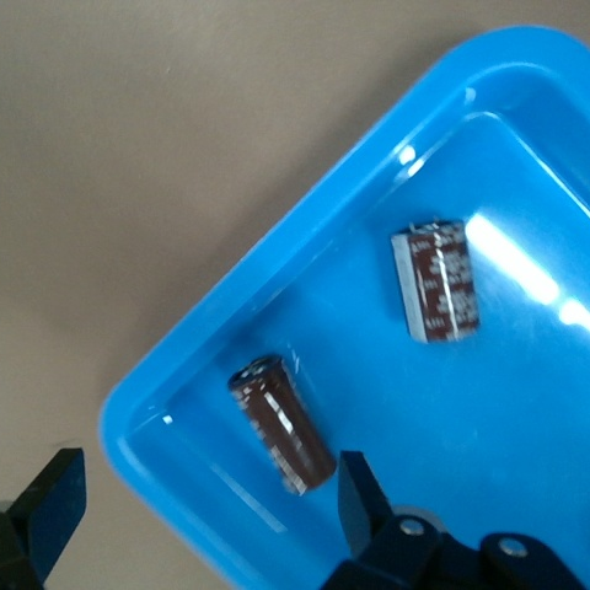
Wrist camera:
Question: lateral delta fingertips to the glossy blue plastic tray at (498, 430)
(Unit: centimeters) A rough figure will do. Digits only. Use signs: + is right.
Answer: 13

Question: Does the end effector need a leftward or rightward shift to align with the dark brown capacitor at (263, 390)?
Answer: right

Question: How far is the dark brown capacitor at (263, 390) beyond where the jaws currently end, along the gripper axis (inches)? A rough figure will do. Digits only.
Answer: 2

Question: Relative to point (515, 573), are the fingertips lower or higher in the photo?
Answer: higher

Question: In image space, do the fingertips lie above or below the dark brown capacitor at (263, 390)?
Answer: below

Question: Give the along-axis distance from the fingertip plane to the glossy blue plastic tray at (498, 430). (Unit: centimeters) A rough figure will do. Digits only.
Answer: 6

